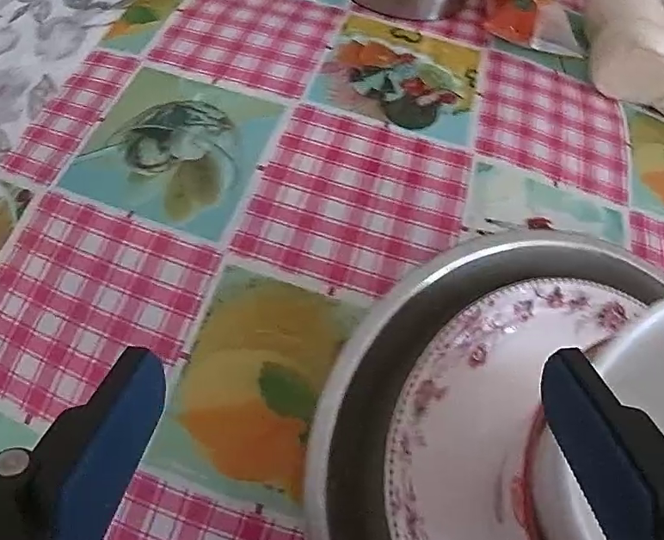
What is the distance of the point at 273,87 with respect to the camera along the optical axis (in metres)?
0.347

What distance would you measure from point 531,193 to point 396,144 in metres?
0.096

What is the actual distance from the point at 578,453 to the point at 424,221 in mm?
228

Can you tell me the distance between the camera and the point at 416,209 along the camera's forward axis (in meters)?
0.313

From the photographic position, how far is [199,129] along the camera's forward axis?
324mm

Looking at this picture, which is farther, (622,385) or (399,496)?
(399,496)

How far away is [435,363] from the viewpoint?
8.28 inches

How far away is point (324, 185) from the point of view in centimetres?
31.4

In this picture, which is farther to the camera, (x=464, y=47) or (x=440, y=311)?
(x=464, y=47)

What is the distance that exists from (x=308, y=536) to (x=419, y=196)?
0.213 metres

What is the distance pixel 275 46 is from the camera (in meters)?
0.365

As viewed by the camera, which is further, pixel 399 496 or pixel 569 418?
pixel 399 496

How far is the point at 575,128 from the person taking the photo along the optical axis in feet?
1.182

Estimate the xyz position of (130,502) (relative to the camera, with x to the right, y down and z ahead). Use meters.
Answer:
(-0.094, 0.110, 0.218)

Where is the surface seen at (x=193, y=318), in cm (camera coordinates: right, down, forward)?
(-7.1, 2.6, 26.6)

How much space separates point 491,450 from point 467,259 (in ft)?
0.282

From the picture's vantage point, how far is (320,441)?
184mm
